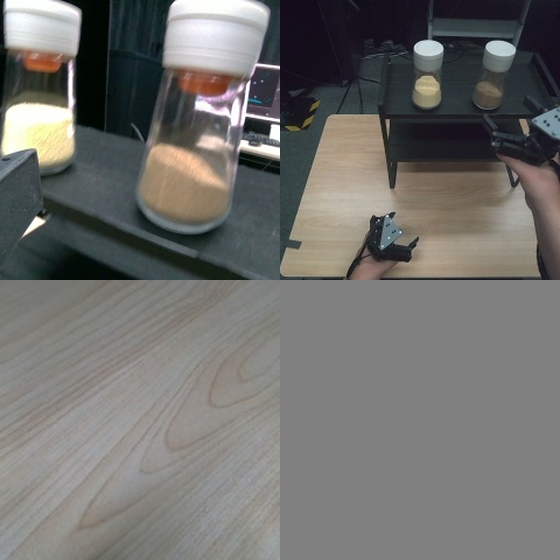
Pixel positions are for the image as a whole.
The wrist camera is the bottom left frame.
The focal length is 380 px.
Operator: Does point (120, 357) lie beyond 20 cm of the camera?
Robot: Yes
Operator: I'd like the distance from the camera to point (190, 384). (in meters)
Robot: Around 0.288 m.
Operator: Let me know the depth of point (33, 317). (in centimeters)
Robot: Approximately 36.2 cm.
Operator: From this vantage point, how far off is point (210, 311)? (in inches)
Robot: The camera is 13.9 in from point (210, 311).
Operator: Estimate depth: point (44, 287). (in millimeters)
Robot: The camera is 401 mm from point (44, 287).
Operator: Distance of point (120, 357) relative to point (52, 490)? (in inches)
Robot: That's roughly 5.3 in.
